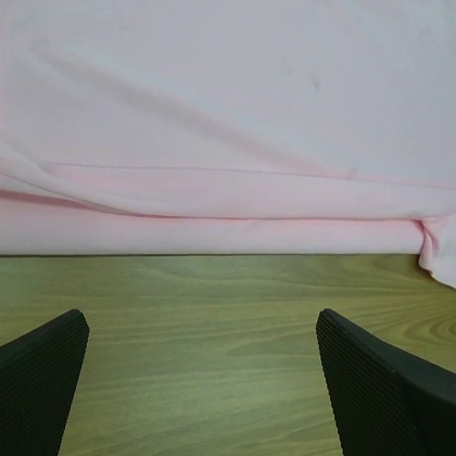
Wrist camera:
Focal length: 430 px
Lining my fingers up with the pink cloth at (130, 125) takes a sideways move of 0.053 m to the left.
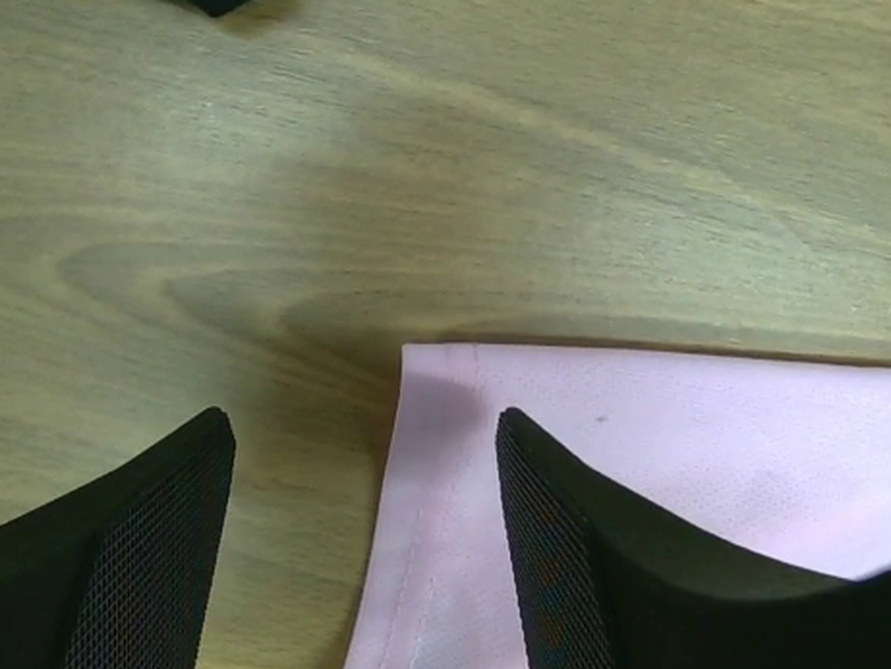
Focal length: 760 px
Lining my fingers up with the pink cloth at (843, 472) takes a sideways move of 0.117 m to the right.
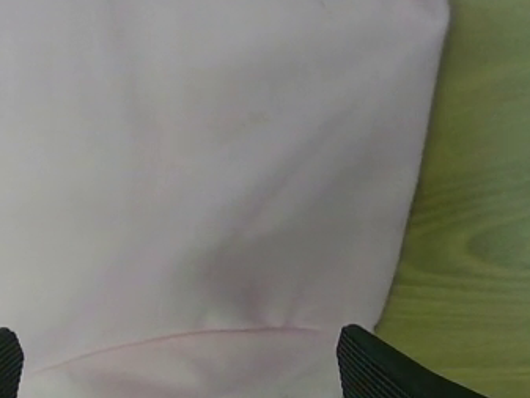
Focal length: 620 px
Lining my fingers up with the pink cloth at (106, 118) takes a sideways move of 0.026 m to the left.
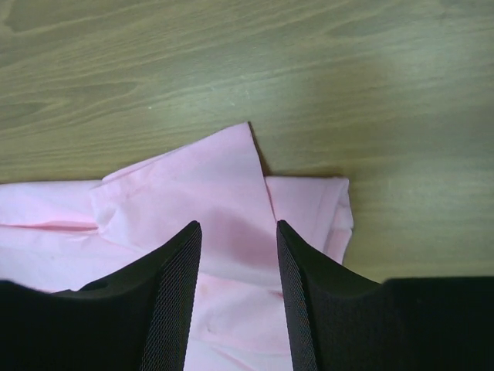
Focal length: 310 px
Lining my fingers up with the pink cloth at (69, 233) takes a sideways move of 0.180 m to the left.
